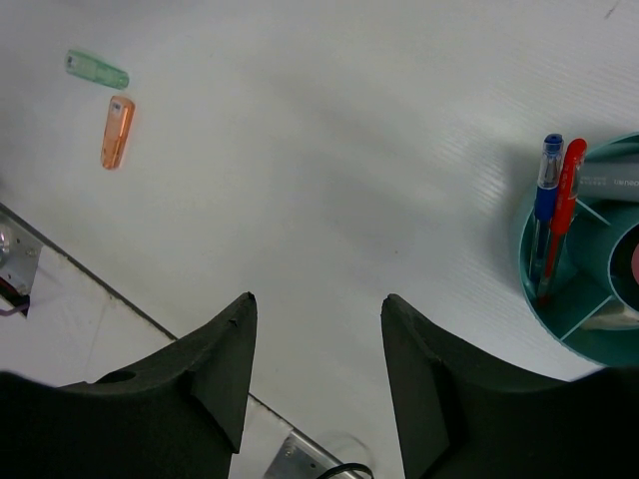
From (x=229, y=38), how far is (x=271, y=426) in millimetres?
425

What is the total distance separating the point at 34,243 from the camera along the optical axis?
53.2cm

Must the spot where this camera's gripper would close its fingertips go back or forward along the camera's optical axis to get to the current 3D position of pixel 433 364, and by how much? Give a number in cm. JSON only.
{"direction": "back", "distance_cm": 6.7}

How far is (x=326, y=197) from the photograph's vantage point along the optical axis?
1.272ft

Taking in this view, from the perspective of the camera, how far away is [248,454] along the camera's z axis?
0.471 meters

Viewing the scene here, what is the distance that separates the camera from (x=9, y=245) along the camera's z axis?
53.9cm

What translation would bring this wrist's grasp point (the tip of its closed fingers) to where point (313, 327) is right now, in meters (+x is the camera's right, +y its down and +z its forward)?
(-0.012, 0.067, 0.269)

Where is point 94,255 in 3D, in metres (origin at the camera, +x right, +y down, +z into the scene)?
(-0.301, 0.015, 0.505)

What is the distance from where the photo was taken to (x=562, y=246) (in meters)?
0.263

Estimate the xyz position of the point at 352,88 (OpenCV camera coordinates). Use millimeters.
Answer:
(24, -144, 361)

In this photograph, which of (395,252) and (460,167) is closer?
(460,167)

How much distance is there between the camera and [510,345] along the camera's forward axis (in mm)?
355

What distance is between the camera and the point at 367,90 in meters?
0.357

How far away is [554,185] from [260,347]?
33.8 centimetres

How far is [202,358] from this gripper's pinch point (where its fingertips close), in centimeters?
6.8

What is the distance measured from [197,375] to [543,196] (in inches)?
8.68

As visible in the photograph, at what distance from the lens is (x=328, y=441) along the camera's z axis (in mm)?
436

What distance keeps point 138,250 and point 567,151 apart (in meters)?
0.454

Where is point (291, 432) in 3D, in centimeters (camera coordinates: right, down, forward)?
(-4.1, 21.6, 44.7)

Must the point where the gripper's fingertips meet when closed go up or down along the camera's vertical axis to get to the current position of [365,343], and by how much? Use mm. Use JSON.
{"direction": "down", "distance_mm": 80}

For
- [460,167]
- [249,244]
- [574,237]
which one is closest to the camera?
[574,237]

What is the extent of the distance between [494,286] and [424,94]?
0.182 meters

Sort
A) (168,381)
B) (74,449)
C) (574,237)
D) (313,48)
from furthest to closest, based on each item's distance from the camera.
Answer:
(313,48)
(574,237)
(168,381)
(74,449)

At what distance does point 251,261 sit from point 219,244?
43 mm

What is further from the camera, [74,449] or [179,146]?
[179,146]

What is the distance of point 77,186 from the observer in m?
0.494

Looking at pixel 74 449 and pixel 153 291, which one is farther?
pixel 153 291
